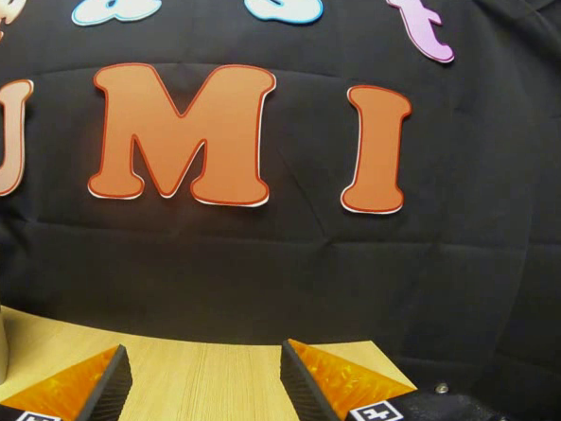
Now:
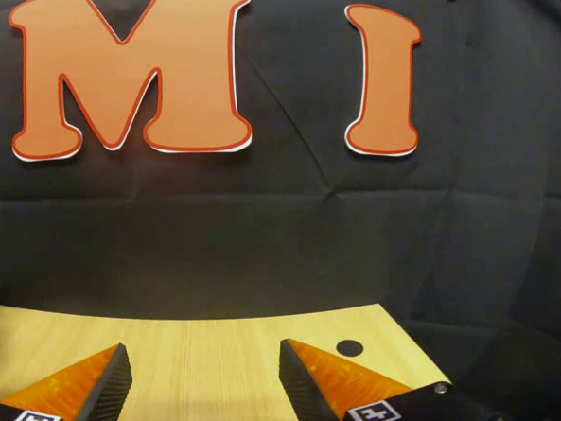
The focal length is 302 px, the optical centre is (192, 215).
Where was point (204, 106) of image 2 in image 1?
[236, 171]
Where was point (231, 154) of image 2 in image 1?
[252, 208]
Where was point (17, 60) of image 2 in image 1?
[99, 116]
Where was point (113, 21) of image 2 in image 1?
[174, 96]
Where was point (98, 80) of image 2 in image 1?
[161, 143]
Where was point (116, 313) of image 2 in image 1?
[143, 332]
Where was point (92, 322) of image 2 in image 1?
[119, 337]
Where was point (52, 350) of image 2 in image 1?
[82, 356]
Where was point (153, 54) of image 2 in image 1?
[202, 128]
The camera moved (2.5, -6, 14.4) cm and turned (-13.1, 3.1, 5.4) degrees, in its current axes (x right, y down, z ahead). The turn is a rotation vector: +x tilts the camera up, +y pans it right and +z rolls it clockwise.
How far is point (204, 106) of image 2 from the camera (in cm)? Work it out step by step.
In image 1: (236, 171)
Lens distortion: too large to triangulate
Depth by eye ≈ 41.5 cm
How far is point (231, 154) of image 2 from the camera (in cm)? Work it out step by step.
In image 1: (252, 208)
Lens distortion: too large to triangulate
Depth by eye ≈ 44.9 cm
